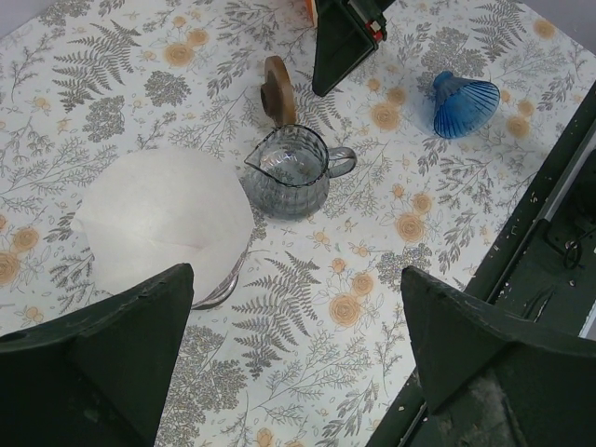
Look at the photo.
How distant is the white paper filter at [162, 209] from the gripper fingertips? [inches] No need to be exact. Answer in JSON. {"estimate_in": 6}
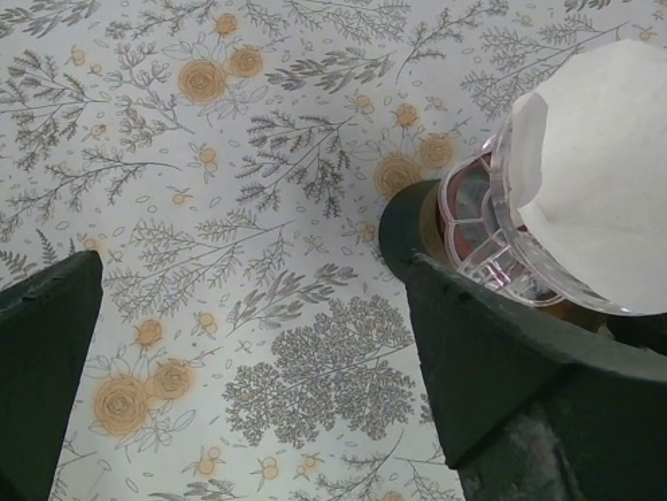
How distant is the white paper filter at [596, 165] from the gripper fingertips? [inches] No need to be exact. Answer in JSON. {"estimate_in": 6}
